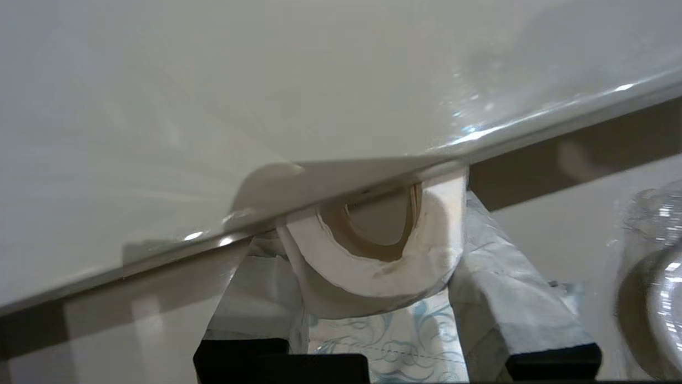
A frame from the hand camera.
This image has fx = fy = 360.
The distance between the lens and the spot at <673, 171> is 0.258 m.
The spot at <673, 171> lies at a distance from the spot at <140, 289> of about 0.424 m.
The camera is separated from the spot at <648, 130> by 0.266 m.
The distance from the spot at <43, 310> to the spot at <648, 130> is 0.519 m.
